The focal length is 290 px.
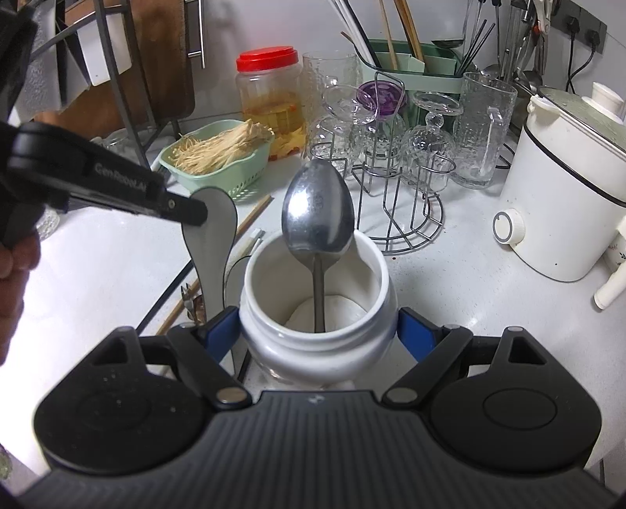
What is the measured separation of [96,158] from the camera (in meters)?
0.09

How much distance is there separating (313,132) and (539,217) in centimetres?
27.2

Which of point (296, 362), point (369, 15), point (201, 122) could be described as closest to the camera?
point (296, 362)

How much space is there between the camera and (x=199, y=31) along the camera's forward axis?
0.32m

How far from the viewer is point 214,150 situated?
331 mm

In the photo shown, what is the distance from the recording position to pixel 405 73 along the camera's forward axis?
1.062ft

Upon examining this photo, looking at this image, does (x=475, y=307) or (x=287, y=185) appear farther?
(x=287, y=185)

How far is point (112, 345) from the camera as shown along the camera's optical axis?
67mm

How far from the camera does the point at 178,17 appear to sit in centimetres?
30.2

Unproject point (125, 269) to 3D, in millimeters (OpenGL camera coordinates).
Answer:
(-228, -32, -291)

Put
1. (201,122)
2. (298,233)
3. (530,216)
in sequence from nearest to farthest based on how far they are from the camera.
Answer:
(298,233), (530,216), (201,122)

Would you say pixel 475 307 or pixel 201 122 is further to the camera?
pixel 201 122

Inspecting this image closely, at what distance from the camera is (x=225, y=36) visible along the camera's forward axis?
37.1 cm

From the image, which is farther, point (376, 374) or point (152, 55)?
point (152, 55)

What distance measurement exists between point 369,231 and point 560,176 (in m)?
0.22

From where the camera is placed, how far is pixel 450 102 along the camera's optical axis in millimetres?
275

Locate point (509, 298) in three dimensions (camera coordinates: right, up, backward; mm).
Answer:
(199, -57, -246)

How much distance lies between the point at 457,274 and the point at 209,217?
241 mm

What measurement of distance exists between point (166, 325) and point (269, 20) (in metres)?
0.46

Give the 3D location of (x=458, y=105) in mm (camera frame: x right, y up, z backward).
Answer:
(162, 156, -272)

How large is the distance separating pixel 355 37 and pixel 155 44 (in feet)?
0.99

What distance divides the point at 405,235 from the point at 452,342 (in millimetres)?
232

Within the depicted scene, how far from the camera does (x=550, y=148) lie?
0.639ft
